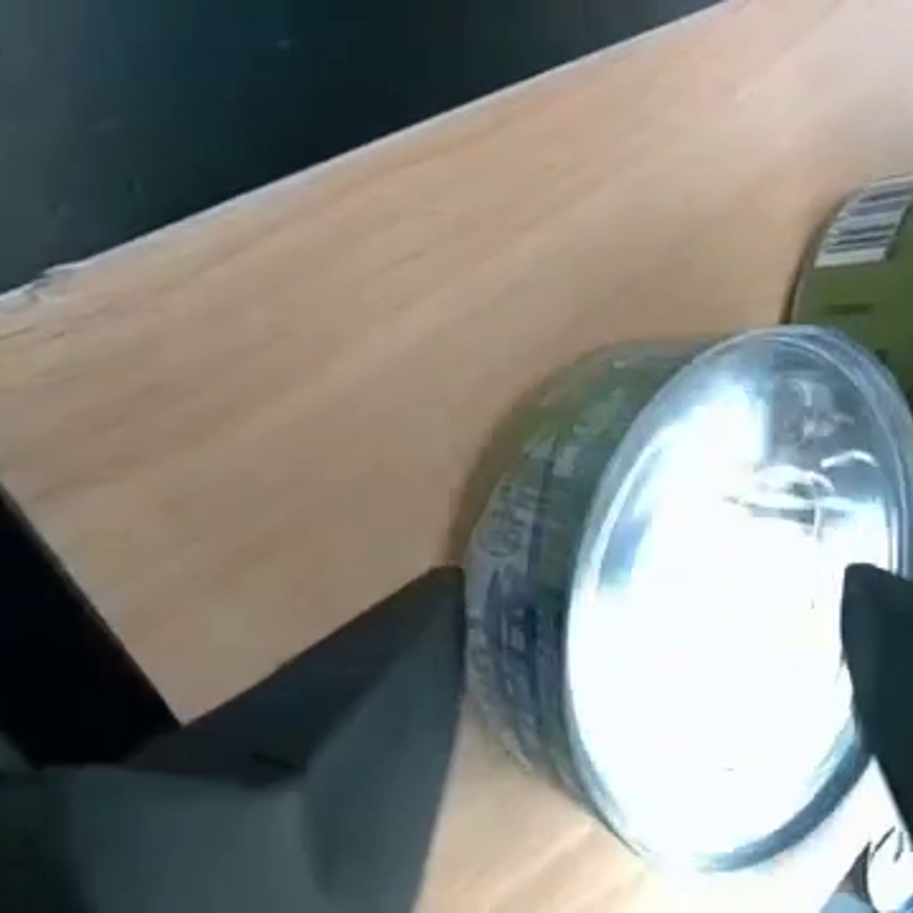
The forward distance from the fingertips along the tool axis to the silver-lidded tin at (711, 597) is 1.0 cm.
